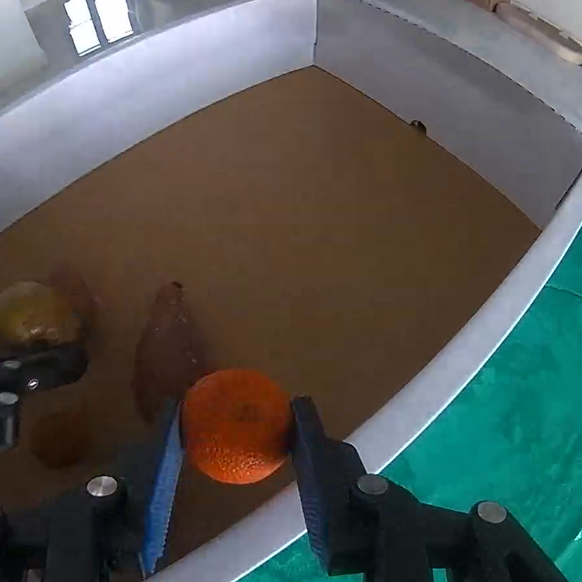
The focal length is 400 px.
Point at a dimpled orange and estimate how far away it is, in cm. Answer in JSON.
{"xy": [236, 425], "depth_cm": 10.8}
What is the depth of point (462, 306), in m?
0.230
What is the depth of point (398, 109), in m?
0.304
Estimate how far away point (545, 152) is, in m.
0.204
